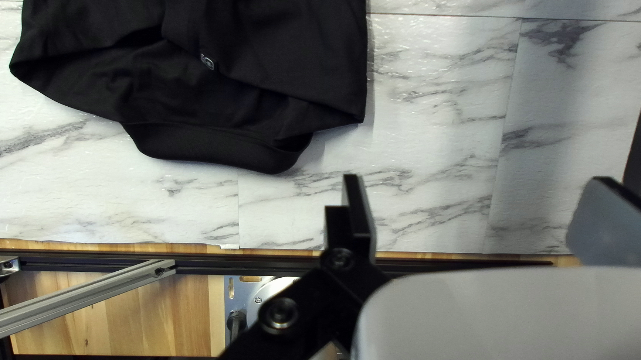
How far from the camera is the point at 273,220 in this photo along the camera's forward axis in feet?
1.55

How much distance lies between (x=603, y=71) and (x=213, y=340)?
574mm

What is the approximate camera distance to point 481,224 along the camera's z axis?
1.600 ft

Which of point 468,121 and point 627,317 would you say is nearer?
point 627,317

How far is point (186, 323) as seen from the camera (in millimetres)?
512

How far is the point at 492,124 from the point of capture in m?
0.46

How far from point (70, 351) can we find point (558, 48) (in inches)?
27.93

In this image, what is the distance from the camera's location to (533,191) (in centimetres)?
48.0

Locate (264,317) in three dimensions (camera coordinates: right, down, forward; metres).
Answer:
(-0.013, 0.032, 0.091)

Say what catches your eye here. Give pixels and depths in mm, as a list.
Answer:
- metal brace [74,298]: 389 mm

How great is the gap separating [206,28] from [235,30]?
2.8cm

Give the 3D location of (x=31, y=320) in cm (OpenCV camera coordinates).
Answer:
(-27.5, 13.4, 36.4)

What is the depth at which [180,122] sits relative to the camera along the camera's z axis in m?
0.42

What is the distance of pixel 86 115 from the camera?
427 millimetres

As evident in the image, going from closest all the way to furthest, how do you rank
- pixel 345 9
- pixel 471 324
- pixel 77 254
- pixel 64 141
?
pixel 471 324
pixel 345 9
pixel 64 141
pixel 77 254

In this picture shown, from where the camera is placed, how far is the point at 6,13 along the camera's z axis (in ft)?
1.29

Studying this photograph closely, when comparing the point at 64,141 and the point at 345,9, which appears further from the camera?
the point at 64,141

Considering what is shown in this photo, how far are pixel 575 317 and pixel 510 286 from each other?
0.42 inches
